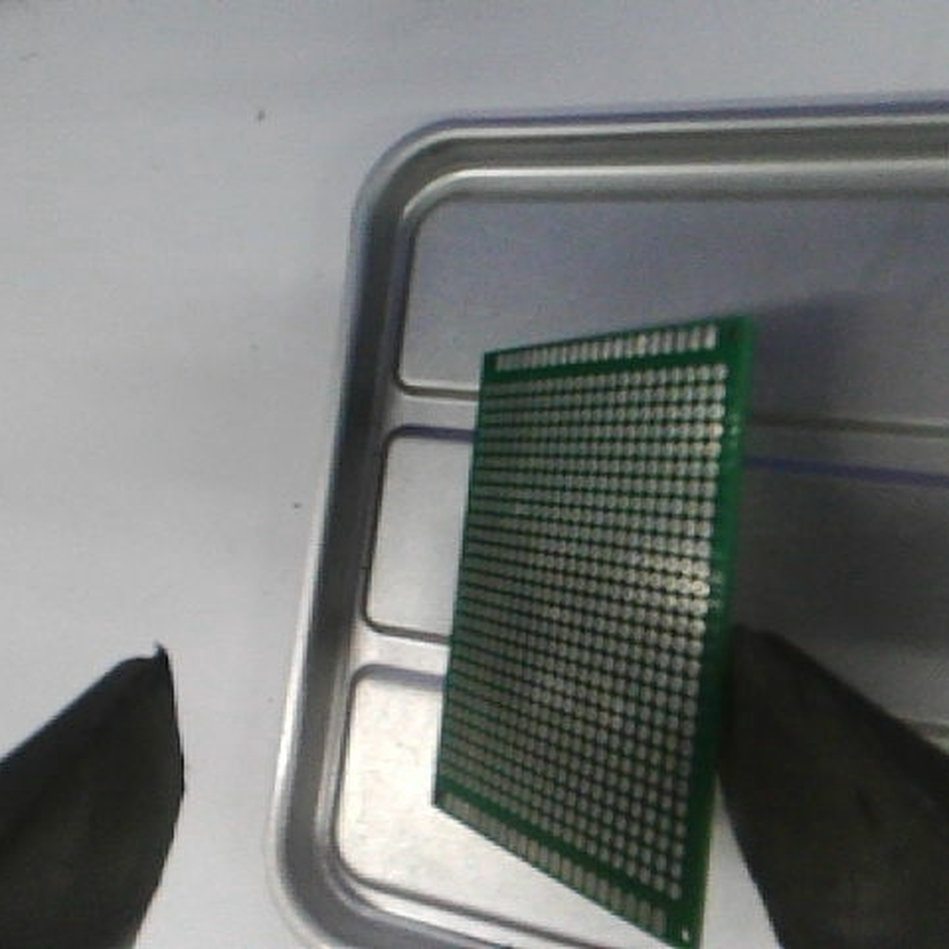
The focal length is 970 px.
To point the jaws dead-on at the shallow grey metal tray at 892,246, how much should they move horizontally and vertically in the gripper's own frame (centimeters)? 7.0 cm right / 4.7 cm up
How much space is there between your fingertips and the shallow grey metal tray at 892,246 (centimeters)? approx 10.3 cm
